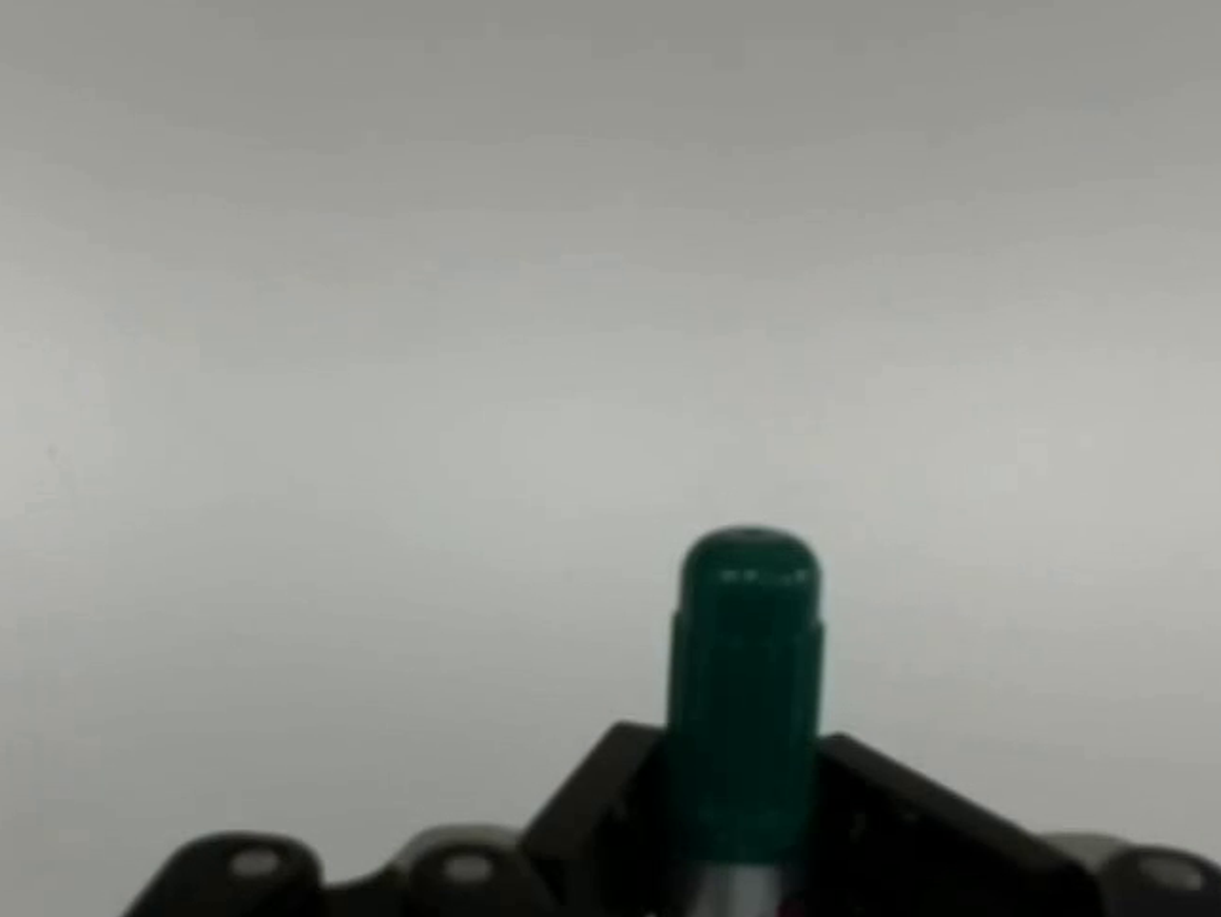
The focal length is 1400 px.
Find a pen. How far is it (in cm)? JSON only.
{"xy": [744, 624], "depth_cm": 14.7}
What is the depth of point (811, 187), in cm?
31.3
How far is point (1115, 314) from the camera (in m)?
0.304
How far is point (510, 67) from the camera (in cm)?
32.2
